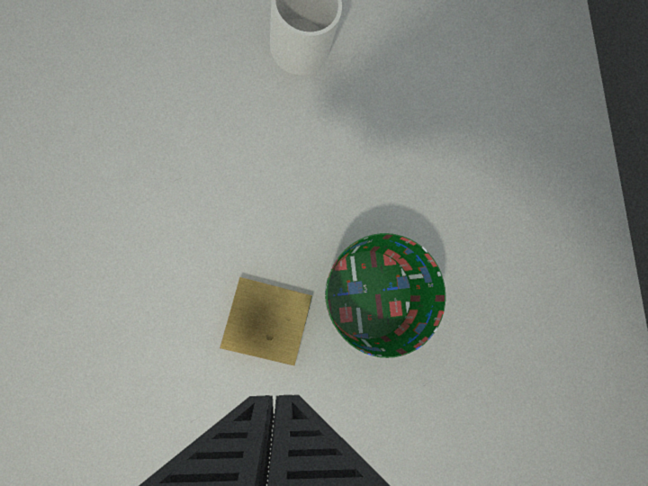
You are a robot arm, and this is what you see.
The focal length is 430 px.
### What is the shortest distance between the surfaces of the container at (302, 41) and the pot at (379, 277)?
18.4 centimetres

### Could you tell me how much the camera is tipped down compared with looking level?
79 deg

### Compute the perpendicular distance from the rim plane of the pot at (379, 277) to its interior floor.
6.1 centimetres

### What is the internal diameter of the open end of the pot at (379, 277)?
10.4 centimetres

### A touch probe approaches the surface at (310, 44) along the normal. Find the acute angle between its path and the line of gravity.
90 deg

